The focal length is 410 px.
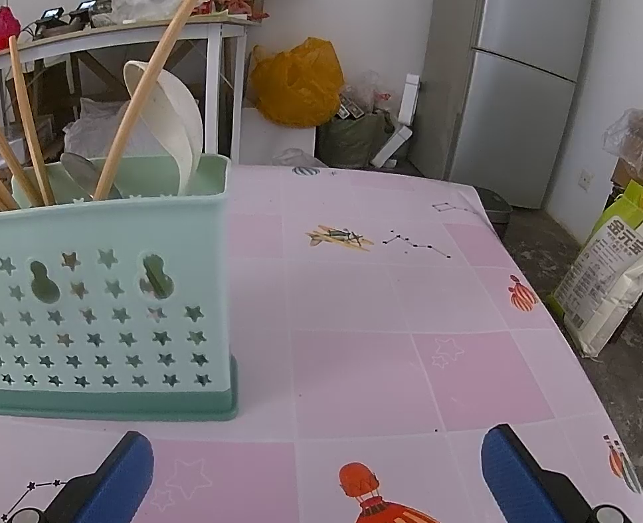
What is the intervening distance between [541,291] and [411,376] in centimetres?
127.0

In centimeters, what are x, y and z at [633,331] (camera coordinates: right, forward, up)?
(116.5, 118.2, -21.2)

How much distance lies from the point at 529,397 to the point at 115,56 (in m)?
2.196

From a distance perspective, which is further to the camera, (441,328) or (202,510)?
(441,328)

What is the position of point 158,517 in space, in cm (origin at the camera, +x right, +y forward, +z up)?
(-8.4, 16.6, -12.7)

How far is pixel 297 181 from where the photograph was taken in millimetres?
561

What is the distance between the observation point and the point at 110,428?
20.7 centimetres

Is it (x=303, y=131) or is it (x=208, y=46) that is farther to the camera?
(x=303, y=131)

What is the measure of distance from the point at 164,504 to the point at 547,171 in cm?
212.9

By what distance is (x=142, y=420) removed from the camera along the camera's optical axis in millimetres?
216

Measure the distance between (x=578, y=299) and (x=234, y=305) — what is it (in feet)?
3.722

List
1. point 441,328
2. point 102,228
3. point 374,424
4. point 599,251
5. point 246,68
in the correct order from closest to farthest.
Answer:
point 102,228 → point 374,424 → point 441,328 → point 599,251 → point 246,68

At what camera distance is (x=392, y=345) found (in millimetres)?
300

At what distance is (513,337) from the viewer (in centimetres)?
32.3

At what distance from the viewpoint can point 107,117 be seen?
1317 millimetres

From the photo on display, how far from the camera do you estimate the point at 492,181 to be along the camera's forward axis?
5.990ft

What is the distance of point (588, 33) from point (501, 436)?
87.58 inches

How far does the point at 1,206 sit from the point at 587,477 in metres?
0.374

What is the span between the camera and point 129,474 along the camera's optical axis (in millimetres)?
85

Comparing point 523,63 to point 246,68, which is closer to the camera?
point 523,63

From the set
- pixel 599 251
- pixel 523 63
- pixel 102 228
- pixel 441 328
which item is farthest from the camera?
pixel 523 63

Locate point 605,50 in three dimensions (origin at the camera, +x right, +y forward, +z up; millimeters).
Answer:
(1310, 1385, 1049)

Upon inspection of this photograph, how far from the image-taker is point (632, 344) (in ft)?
3.673
